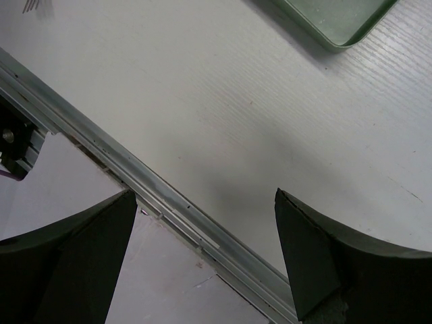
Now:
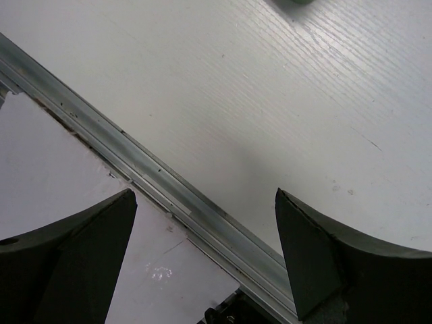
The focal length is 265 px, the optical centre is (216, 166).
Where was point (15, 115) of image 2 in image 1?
[53, 153]
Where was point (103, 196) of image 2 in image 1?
[135, 230]
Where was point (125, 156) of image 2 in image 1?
[155, 192]
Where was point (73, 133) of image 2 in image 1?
[106, 169]
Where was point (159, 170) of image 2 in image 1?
[188, 206]
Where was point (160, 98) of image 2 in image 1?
[189, 141]
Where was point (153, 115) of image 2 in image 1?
[182, 158]
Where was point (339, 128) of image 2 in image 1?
[376, 178]
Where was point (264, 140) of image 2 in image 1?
[294, 185]
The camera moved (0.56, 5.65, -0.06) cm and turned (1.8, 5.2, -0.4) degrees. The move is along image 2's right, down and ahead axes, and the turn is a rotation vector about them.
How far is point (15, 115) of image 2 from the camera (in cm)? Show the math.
In image 1: (53, 153)
Lens distortion: small
With the camera's turn undone = (53, 153) rotated by (-1.8, -5.2, 0.4) degrees = (18, 159)
Shift in y = 159 - 115 = 44 px
Pixels from centre = 159 - 166 = -7 px
Depth = (focal length * move down - pixels from centre * move ahead) / shift = (265 * 5.65 - (-7) * (-0.06)) / 44 = (1497.25 - 0.42) / 44 = 1496.83 / 44 = 34.0 cm
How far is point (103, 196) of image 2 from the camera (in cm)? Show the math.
In image 1: (135, 230)
Lens distortion: small
With the camera's turn undone = (135, 230) rotated by (-1.8, -5.2, 0.4) degrees = (107, 240)
Shift in y = 240 - 196 = 44 px
Pixels from centre = 240 - 166 = 74 px
Depth = (focal length * move down - pixels from centre * move ahead) / shift = (265 * 5.65 - 74 * (-0.06)) / 44 = (1497.25 - (-4.44)) / 44 = 1501.69 / 44 = 34.1 cm
